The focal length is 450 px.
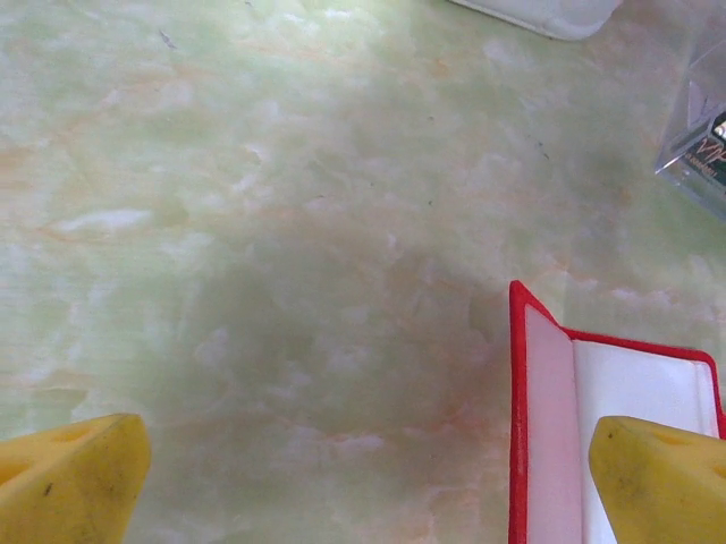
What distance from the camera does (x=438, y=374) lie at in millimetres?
180

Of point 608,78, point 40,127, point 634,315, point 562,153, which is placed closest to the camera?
point 40,127

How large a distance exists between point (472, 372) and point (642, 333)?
3.85 inches

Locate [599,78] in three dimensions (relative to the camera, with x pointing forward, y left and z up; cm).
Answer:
(26.9, -14.4, 11.8)

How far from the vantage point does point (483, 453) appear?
17.5 centimetres

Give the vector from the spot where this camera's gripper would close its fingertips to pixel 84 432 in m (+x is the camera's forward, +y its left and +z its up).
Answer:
(-0.015, 0.052, 0.001)

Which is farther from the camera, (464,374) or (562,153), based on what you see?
(562,153)

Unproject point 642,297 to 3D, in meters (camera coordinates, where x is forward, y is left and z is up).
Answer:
(0.224, -0.142, -0.013)

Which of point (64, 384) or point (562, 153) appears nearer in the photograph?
point (64, 384)

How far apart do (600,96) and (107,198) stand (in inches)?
10.58

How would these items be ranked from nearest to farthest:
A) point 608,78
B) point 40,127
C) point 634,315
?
point 40,127 → point 634,315 → point 608,78

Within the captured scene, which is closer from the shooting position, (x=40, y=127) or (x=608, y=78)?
(x=40, y=127)

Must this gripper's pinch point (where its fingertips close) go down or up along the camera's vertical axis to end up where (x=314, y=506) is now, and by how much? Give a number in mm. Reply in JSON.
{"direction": "down", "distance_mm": 51}

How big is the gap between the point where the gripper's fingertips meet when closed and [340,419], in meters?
0.074

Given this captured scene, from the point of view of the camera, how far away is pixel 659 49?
0.296 meters

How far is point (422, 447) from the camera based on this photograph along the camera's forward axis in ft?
0.556

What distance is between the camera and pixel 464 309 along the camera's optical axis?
193 millimetres

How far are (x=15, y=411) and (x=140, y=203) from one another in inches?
3.15

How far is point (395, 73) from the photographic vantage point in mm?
225

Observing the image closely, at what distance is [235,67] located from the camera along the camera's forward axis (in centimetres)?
20.0

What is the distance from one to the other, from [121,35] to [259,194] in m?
0.092

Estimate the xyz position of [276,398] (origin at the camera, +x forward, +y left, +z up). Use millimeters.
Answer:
(160, 31, -46)

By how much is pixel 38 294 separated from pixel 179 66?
0.110 meters

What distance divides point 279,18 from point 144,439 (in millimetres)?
200

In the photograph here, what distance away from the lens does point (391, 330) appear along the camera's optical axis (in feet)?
0.594

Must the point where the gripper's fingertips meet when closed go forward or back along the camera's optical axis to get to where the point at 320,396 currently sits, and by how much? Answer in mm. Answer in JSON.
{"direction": "forward", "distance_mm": 70}

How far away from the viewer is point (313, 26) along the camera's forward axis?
0.720ft
